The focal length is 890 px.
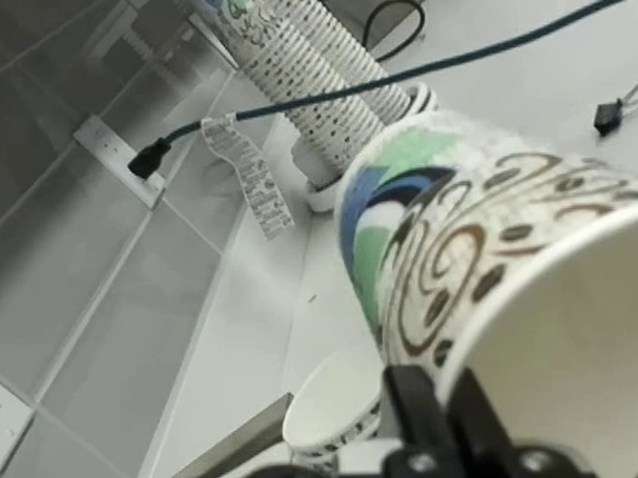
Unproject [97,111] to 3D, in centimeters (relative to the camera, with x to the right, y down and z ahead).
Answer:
(-26.1, -14.8, 104.6)

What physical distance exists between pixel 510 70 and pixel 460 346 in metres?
1.005

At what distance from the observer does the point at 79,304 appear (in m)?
0.774

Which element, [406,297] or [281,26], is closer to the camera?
[406,297]

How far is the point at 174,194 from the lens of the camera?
3.480 feet

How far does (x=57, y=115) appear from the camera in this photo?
967 mm

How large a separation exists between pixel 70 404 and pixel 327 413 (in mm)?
284

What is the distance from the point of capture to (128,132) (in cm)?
108.1

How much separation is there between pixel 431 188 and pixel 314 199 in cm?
107.8

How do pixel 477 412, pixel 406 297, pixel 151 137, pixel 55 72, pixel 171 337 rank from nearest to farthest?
1. pixel 477 412
2. pixel 406 297
3. pixel 171 337
4. pixel 55 72
5. pixel 151 137

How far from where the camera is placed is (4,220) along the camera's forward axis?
0.769m

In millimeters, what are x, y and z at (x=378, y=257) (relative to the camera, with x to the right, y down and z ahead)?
(14, 5, 211)

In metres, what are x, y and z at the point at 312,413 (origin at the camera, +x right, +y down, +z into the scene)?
(-0.004, 0.099, 0.495)

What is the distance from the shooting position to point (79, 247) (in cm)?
83.3

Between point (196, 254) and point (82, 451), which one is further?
point (196, 254)

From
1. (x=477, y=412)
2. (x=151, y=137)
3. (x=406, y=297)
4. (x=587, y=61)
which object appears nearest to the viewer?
(x=477, y=412)

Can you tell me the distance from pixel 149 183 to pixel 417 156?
2.711ft

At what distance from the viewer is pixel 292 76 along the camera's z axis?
118.3 centimetres

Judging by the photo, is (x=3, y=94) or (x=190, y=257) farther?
(x=190, y=257)

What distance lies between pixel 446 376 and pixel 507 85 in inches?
38.17

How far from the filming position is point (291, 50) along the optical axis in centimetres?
118.3

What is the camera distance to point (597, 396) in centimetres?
21.1

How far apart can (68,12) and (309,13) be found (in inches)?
12.83
